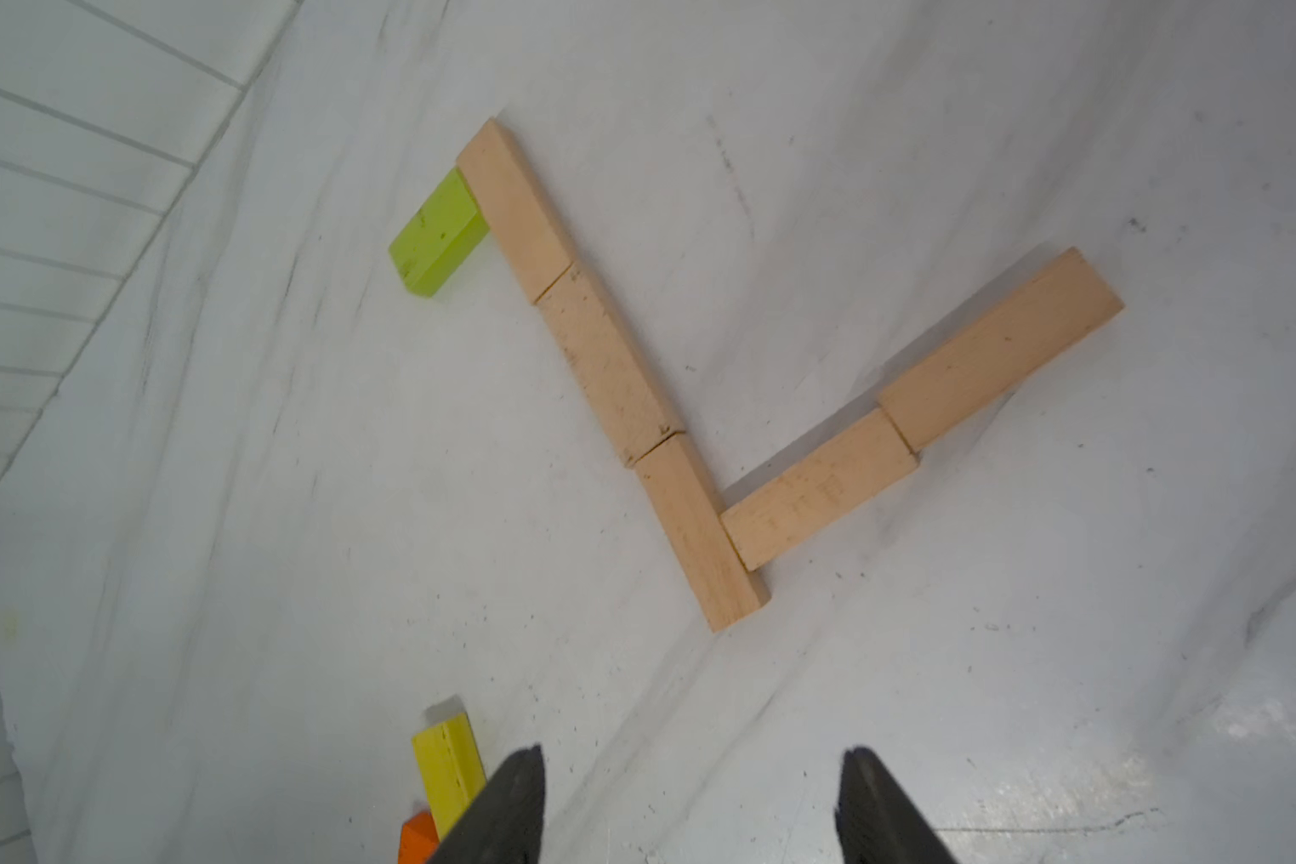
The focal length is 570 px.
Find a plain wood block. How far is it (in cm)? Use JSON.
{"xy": [862, 459], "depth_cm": 21.0}
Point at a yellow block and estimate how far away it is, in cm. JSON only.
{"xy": [443, 746], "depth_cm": 29.3}
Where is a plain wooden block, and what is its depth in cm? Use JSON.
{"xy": [1061, 307], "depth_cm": 18.4}
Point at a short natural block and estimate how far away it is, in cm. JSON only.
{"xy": [511, 196], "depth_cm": 27.7}
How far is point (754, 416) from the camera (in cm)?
24.0
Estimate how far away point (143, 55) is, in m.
0.38
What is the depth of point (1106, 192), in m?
0.19
